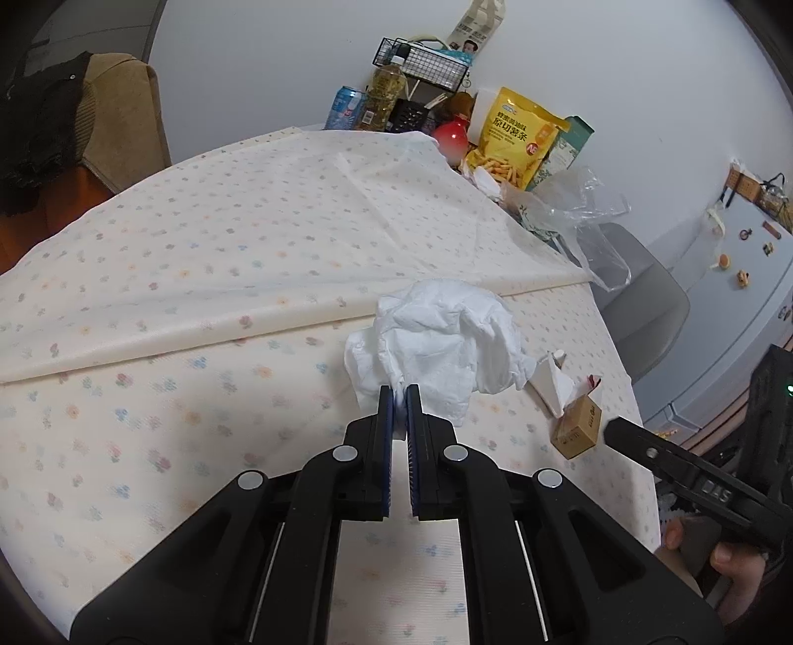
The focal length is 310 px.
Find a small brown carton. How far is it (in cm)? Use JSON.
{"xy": [576, 430], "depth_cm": 19.1}
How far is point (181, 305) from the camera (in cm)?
14.3
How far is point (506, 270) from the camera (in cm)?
36.6
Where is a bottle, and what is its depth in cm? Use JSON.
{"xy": [389, 81], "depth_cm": 58.3}
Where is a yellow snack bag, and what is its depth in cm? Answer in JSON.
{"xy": [519, 131], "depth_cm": 63.1}
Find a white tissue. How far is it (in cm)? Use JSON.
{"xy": [450, 337], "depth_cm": 11.6}
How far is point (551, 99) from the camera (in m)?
0.703
